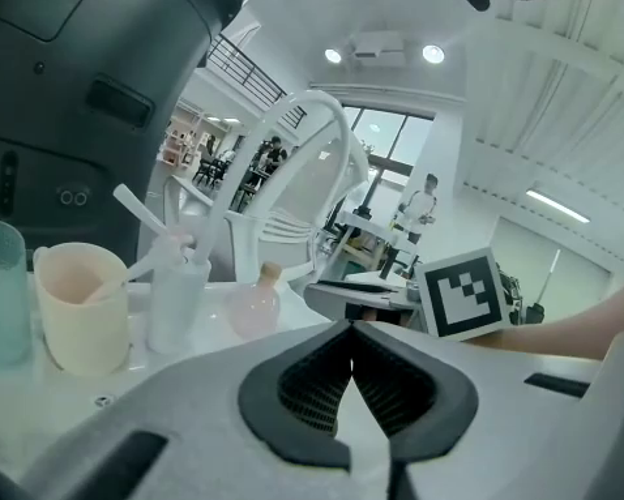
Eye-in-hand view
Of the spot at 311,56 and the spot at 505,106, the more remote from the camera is the spot at 311,56.
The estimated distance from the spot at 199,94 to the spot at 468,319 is 617 cm.
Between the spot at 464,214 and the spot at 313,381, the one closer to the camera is the spot at 313,381.
